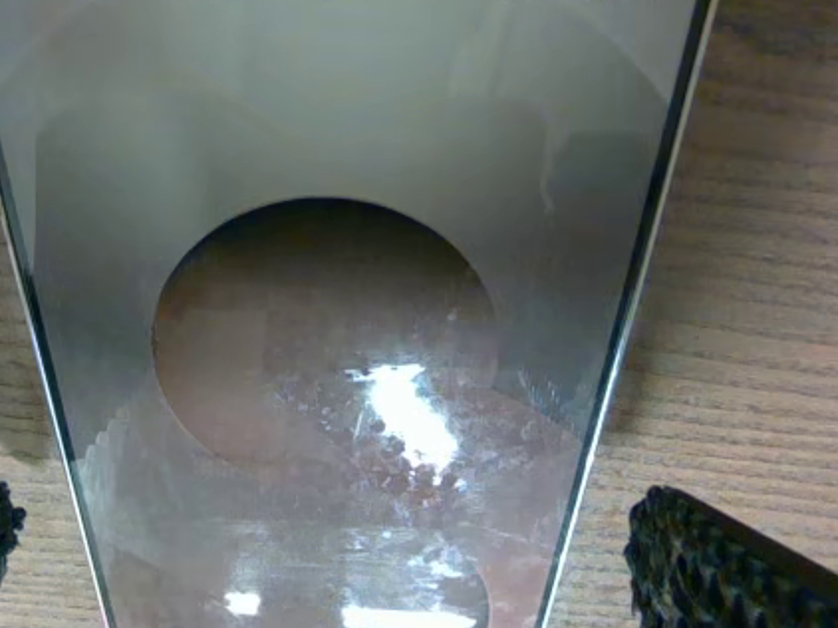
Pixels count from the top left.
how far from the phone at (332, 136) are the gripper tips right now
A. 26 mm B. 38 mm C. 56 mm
C

